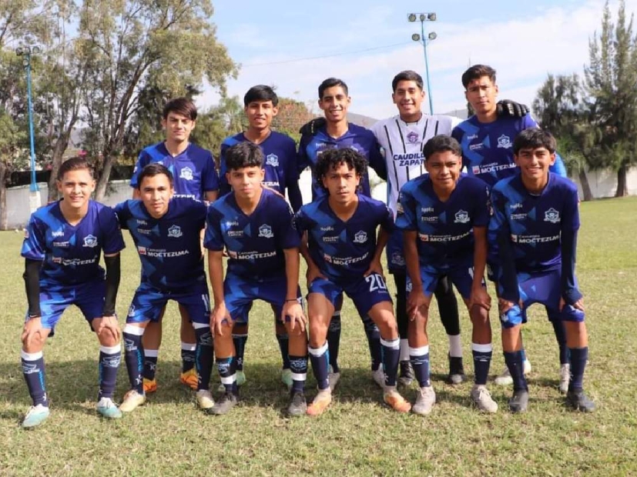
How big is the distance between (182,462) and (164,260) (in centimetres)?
152

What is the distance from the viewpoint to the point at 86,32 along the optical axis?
100 feet

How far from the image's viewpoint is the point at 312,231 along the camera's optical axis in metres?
4.09

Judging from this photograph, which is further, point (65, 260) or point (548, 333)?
point (548, 333)

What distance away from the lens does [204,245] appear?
4113 mm

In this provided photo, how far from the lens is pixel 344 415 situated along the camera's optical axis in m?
3.77

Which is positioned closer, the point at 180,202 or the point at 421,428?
the point at 421,428

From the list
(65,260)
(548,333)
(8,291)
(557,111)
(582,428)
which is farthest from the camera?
(557,111)

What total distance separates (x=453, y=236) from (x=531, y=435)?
4.45 feet

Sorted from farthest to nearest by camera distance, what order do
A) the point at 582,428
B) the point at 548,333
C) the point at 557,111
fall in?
the point at 557,111
the point at 548,333
the point at 582,428

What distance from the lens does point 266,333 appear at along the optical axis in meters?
6.14

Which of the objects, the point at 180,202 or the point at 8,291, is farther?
the point at 8,291

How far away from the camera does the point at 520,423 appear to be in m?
3.51

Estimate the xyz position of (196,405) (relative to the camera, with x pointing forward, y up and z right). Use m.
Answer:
(4.06, -1.16, -0.84)

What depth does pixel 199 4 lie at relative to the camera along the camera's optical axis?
102 feet

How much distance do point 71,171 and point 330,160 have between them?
1.74m

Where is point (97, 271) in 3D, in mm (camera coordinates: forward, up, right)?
(4214, -241, -1588)

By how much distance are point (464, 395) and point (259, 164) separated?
6.99 feet

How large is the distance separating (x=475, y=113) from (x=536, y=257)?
4.09 ft

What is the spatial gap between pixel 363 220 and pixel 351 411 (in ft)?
4.19

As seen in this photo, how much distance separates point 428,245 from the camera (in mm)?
4083

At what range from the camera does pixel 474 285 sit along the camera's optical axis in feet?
13.0

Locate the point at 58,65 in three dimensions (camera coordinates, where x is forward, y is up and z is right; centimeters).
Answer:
(3157, 935, -1401)
